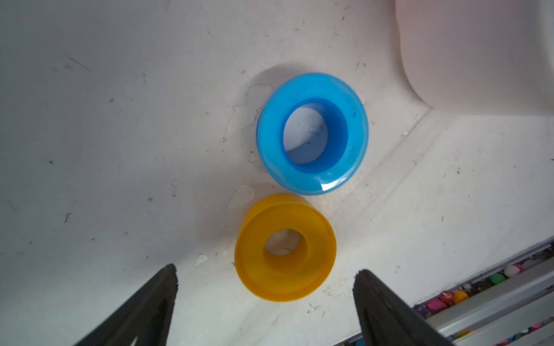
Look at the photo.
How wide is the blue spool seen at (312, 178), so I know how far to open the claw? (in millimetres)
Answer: 54 millimetres
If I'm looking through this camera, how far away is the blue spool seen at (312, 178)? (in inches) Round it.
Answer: 4 inches
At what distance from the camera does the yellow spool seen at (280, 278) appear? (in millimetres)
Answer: 110 millimetres
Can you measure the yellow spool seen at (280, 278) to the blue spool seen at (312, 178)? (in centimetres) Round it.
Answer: 6 centimetres
